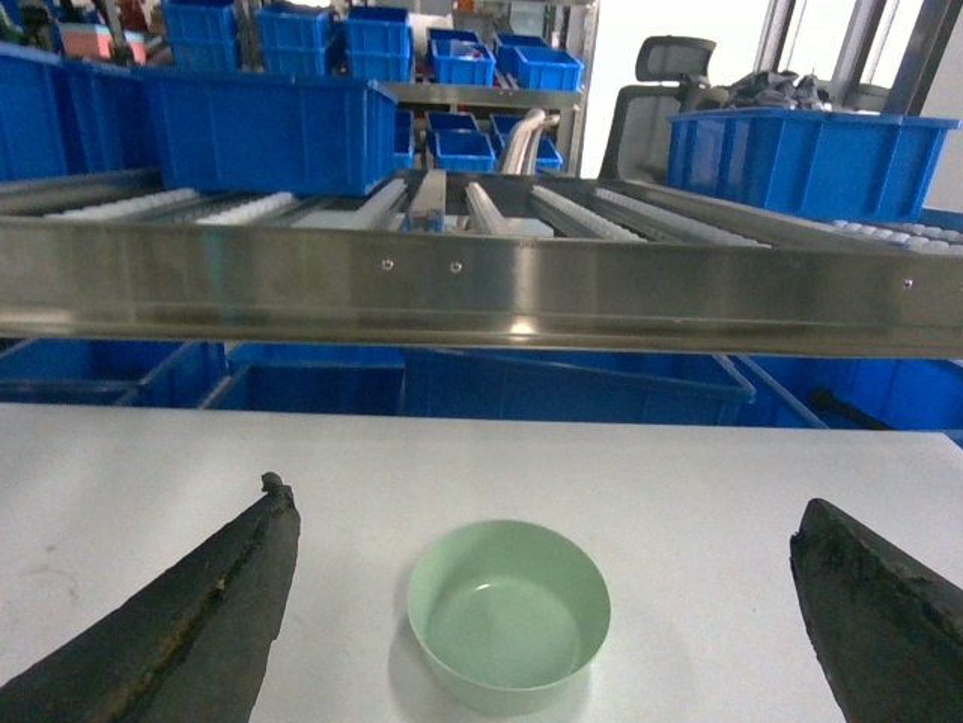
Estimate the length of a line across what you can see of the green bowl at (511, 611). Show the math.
Real span ~ 11.1 cm
Edge pixels: (452, 531), (563, 681)
Span in the image = sqrt((563 - 452)**2 + (681 - 531)**2) = 187 px
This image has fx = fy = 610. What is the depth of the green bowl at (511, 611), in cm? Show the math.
Depth = focal length * real span / span in the image = 610 * 11.1 / 187 = 36.2 cm
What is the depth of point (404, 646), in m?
0.37
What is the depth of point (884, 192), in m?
1.02
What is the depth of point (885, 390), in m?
1.12
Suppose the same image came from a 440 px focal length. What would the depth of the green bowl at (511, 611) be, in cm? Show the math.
Depth = focal length * real span / span in the image = 440 * 11.1 / 187 = 26.1 cm
